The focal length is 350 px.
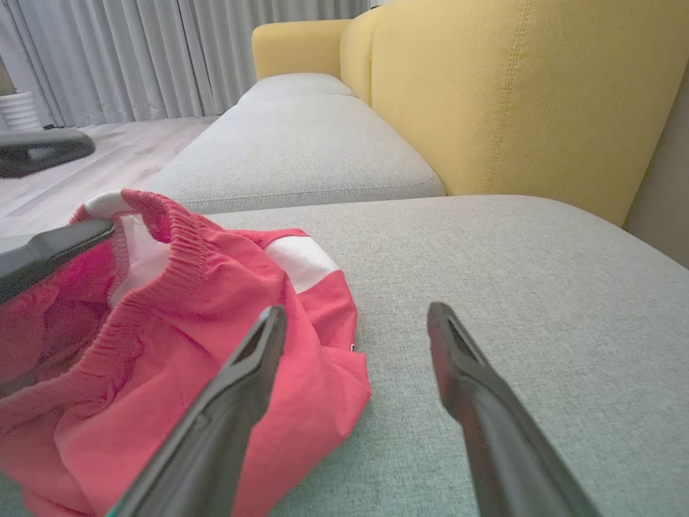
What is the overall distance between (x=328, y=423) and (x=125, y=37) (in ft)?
12.827

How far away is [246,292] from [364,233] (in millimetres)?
202

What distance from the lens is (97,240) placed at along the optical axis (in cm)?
16.6

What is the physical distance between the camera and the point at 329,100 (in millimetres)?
1301

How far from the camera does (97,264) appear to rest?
192mm

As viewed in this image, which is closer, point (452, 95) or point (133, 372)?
point (133, 372)

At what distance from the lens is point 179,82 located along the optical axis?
10.626 feet

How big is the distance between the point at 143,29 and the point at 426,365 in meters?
3.844

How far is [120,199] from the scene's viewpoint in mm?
173

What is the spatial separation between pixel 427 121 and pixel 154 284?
2.477 feet

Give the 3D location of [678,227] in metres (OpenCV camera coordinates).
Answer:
(0.549, -0.053, 0.558)

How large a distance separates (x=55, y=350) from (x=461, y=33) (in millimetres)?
702

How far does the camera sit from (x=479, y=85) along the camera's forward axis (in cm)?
56.8

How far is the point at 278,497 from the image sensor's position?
0.457ft

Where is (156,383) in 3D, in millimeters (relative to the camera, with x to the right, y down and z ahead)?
(-85, 56, 157)

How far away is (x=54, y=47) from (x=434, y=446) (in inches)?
165.02

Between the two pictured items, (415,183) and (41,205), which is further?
(41,205)

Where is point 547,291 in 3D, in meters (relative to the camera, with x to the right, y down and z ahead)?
(0.158, 0.026, 0.269)

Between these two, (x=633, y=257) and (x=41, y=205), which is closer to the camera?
(x=633, y=257)

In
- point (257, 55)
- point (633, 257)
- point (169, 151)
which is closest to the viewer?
point (633, 257)

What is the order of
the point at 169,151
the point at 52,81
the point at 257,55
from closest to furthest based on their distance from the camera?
the point at 169,151, the point at 257,55, the point at 52,81

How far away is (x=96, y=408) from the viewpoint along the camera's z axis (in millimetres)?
158

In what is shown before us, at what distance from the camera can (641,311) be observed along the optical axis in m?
0.251
